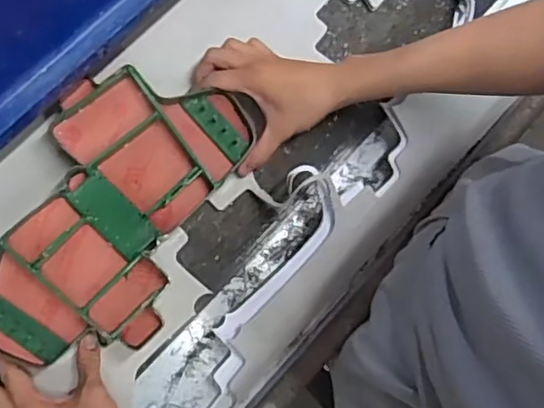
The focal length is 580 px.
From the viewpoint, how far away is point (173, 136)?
0.558 metres

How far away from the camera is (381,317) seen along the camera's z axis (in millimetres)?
538

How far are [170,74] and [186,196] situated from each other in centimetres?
15.4

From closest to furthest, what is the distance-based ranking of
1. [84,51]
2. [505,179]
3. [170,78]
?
1. [505,179]
2. [84,51]
3. [170,78]

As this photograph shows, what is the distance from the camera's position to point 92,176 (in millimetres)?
545

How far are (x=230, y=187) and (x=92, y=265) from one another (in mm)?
156

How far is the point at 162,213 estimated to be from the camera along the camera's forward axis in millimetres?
546

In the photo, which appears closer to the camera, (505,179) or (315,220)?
(505,179)

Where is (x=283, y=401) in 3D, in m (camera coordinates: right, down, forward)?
(0.008, 0.185, 0.558)

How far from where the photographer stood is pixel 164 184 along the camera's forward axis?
556 millimetres

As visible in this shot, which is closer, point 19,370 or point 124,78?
point 19,370

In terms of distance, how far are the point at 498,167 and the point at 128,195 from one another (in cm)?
36.1

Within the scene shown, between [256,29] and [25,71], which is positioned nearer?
[25,71]

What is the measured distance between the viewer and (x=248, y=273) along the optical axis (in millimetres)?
605

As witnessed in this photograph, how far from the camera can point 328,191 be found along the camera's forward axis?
580 millimetres

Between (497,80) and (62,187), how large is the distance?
1.316 ft

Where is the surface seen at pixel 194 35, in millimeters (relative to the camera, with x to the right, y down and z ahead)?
(-86, -184, 620)

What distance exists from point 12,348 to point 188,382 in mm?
172

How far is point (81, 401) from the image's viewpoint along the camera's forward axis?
0.484 m

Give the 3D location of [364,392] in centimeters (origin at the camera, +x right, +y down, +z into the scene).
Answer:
(8.0, 16.7, 53.8)

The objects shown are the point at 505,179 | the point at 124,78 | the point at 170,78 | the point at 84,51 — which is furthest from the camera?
the point at 170,78

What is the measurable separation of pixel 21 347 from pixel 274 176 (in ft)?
0.966

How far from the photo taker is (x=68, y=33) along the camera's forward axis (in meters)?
0.470
